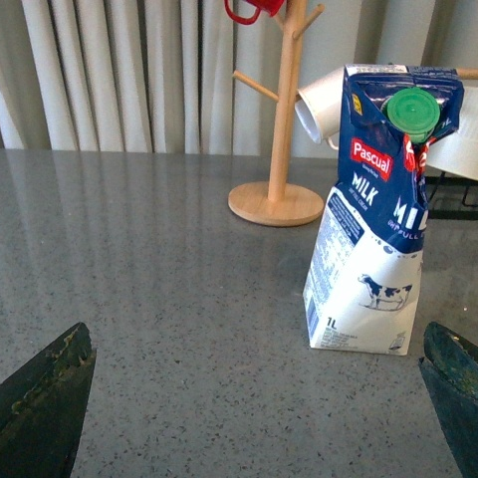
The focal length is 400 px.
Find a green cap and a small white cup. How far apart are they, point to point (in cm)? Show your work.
Green cap: pixel (412, 110), depth: about 23.2 cm
Small white cup: pixel (468, 153), depth: about 45.9 cm
Offset across the image: about 18.1 cm
Depth offset = 45.9 - 23.2 = 22.7 cm
Total distance = sqrt(offset across the image^2 + depth offset^2) = sqrt(18.1^2 + 22.7^2) = 29.0 cm
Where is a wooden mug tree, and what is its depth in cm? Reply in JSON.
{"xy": [273, 203], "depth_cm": 52.3}
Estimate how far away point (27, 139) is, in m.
0.739
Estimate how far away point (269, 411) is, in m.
0.258
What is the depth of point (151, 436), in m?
0.239
